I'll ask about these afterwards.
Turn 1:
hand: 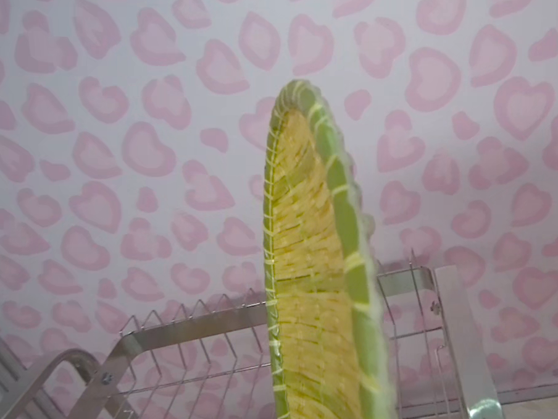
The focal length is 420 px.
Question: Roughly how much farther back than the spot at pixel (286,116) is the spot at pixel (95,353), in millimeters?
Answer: 654 mm.

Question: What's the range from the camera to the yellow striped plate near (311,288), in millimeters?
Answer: 167 mm.

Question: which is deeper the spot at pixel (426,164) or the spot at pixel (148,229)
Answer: The spot at pixel (148,229).

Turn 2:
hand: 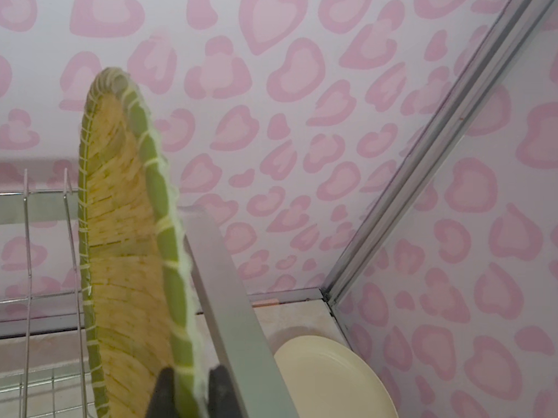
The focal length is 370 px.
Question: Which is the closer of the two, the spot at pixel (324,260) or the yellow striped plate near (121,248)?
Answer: The yellow striped plate near (121,248).

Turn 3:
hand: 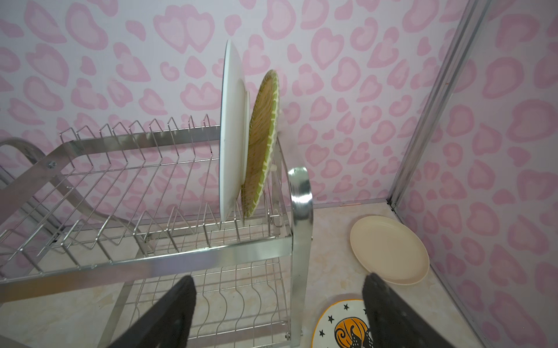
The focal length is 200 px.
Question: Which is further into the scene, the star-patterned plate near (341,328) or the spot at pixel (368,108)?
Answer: The spot at pixel (368,108).

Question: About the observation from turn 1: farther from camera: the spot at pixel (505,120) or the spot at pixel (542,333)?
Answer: The spot at pixel (542,333).

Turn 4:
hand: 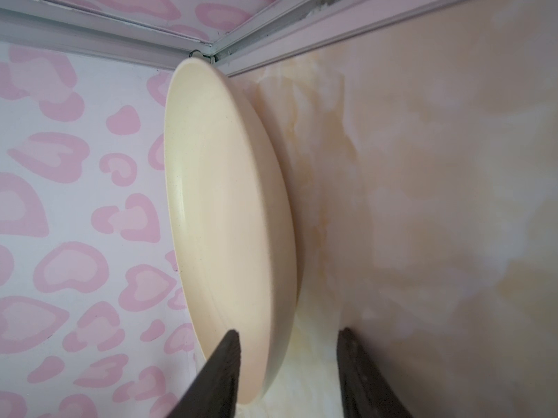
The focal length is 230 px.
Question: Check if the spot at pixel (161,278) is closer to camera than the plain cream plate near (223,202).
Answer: No.

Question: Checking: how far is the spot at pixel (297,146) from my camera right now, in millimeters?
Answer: 106 mm.

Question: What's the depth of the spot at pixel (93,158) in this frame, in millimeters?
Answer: 287 mm.

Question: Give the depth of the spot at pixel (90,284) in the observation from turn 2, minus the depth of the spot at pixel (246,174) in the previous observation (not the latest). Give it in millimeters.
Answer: -51 mm.

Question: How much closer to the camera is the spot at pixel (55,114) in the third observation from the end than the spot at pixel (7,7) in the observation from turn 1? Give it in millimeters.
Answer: 246 mm.

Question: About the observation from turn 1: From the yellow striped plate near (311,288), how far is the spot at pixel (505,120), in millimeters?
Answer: 432 mm.

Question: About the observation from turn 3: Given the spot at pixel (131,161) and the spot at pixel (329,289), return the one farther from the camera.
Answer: The spot at pixel (131,161).

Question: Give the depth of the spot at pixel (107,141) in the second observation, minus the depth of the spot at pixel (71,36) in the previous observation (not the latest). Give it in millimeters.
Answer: -243 mm.

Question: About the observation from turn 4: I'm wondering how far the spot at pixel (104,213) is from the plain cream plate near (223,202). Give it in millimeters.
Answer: 224 mm.

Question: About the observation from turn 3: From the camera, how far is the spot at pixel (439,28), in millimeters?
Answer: 429 mm.

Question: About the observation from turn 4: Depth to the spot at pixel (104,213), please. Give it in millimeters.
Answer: 308 mm.

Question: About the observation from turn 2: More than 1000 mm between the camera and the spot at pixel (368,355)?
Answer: No.

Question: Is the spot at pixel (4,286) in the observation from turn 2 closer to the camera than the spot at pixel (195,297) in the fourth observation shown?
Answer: No.

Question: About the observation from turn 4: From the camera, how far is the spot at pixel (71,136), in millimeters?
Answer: 271 mm.

